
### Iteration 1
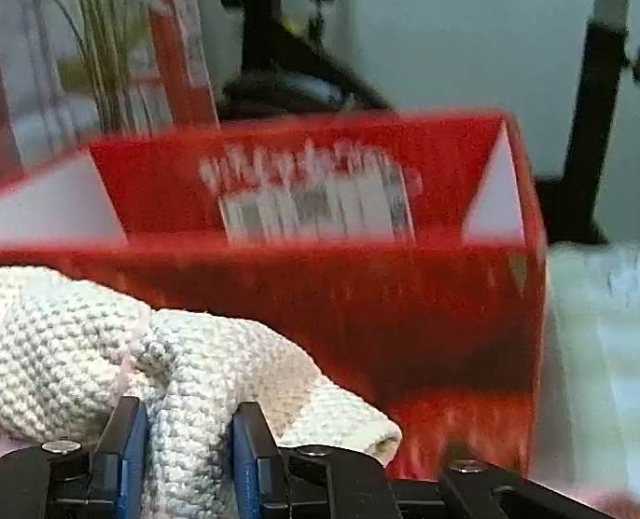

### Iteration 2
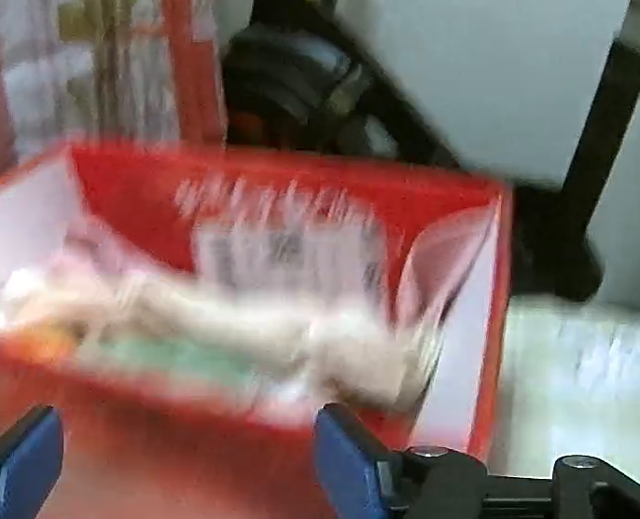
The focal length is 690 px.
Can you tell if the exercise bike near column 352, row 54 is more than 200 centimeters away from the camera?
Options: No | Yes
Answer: No
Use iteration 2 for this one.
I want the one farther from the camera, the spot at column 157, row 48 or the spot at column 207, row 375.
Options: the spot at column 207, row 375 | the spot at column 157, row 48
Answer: the spot at column 157, row 48
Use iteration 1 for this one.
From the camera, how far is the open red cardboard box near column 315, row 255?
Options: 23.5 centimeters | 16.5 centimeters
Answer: 23.5 centimeters
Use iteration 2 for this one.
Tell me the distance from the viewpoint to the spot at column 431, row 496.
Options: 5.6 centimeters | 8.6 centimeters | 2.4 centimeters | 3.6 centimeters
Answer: 8.6 centimeters
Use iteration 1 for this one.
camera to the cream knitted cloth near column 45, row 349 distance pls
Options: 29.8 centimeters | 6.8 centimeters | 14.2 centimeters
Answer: 14.2 centimeters
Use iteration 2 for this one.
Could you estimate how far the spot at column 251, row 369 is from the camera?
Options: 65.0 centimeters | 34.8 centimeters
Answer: 34.8 centimeters
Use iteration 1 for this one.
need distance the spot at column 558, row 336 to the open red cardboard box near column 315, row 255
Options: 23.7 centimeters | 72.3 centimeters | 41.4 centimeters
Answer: 23.7 centimeters
